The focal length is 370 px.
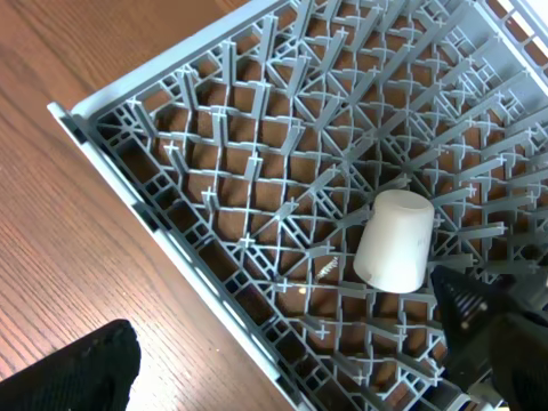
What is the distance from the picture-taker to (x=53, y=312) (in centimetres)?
39.6

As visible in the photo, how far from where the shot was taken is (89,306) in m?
0.399

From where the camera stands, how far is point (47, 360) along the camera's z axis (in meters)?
0.076

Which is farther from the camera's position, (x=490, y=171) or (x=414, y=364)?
(x=490, y=171)

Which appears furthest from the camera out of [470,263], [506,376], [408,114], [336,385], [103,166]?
[408,114]

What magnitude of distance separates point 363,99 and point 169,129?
0.239 m

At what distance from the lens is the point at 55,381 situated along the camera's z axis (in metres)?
0.073

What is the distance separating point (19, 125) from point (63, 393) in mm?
436

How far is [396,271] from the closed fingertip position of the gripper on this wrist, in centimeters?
26.9

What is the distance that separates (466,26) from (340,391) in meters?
0.495

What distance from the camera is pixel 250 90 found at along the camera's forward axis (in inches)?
17.55

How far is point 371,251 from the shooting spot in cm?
35.4

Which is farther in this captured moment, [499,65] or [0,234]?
[499,65]

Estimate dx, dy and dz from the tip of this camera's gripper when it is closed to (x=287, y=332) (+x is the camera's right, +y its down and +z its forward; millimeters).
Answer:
(7, 104, 307)

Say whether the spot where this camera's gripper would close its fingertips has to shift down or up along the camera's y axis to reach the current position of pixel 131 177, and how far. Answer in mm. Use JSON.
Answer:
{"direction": "up", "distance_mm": 63}

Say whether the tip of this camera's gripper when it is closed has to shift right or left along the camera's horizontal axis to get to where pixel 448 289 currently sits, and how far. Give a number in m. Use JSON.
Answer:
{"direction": "right", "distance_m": 0.140}

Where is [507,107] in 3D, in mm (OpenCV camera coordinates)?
(323, -136, 483)

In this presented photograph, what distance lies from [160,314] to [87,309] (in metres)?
0.073

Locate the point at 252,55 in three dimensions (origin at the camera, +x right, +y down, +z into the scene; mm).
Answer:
(-24, -179, 446)

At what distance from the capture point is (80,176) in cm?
41.9

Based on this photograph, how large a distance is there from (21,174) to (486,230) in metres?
0.533

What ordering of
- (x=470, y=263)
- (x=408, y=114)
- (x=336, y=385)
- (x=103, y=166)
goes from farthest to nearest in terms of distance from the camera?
(x=408, y=114) → (x=470, y=263) → (x=336, y=385) → (x=103, y=166)

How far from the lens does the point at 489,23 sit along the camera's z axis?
0.459 m

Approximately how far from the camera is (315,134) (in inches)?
17.67

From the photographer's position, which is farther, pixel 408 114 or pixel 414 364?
pixel 408 114

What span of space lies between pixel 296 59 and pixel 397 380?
15.56 inches

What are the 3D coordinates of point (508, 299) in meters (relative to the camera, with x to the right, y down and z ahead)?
(0.172, 0.069, 0.256)
